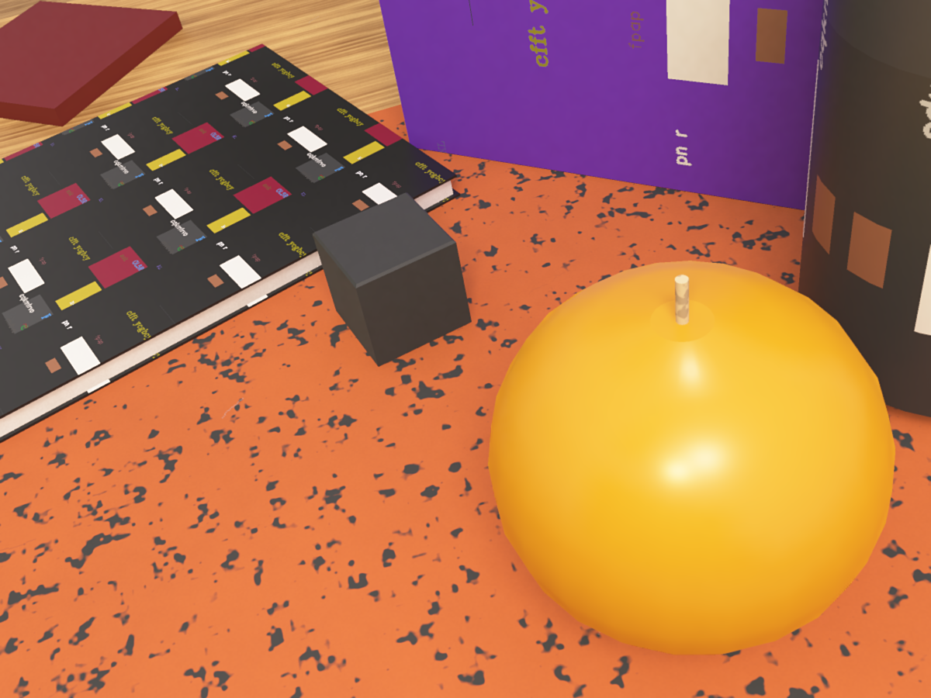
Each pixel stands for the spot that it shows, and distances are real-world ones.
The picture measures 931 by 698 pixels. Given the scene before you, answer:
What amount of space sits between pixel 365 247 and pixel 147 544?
103mm

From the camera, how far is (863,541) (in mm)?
199

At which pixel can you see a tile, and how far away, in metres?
(73,56), 0.493 metres

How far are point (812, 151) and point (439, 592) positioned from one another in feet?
0.465

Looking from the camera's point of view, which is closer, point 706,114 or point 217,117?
point 706,114

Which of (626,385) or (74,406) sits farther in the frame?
(74,406)

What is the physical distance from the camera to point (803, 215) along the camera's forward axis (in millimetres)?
341

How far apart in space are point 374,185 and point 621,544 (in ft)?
0.703

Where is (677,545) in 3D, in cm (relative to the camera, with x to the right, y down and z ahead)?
(3.8, 3.5, 18.8)

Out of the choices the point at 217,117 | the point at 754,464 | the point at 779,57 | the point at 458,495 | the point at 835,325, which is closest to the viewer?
the point at 754,464

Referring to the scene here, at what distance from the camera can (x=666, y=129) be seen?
346mm

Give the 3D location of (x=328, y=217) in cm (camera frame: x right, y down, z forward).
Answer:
(-4.7, -4.5, 36.4)

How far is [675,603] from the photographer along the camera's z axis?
0.194 metres

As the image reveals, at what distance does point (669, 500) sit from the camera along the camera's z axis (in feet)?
0.613

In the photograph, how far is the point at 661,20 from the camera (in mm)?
320

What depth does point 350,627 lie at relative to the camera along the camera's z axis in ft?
0.830

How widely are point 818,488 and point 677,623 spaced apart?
0.119ft

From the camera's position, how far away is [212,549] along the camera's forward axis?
27.7 cm
